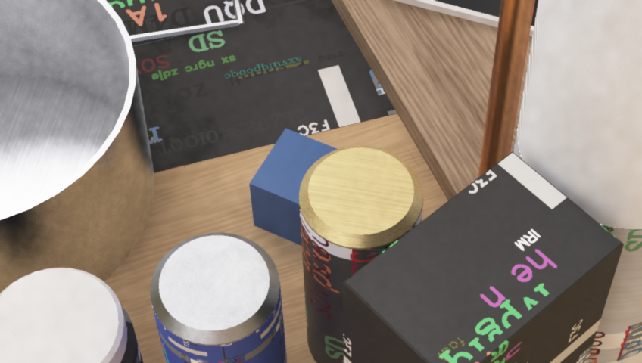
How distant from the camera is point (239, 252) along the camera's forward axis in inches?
21.78

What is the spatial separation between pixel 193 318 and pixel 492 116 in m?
0.17

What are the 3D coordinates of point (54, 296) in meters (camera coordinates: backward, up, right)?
(-0.577, -0.050, -0.115)

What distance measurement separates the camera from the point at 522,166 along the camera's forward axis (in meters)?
0.53

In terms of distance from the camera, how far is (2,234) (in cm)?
62.1

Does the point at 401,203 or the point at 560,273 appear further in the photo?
the point at 401,203

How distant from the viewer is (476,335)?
1.593 ft

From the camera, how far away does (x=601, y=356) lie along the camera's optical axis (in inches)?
24.39

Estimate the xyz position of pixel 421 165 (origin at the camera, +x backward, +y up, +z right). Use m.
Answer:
(-0.741, 0.009, 0.055)

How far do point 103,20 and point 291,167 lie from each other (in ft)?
0.41

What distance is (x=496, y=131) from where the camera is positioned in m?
0.61

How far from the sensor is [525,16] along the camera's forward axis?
1.782 feet

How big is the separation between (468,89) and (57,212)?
247mm

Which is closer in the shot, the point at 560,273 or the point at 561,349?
the point at 560,273

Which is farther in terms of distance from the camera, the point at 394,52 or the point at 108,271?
the point at 394,52

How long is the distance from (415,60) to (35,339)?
0.967 ft

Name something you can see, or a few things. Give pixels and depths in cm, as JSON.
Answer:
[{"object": "hex key", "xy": [194, 29], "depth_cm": 79.6}]

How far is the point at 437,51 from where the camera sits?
76.5 centimetres
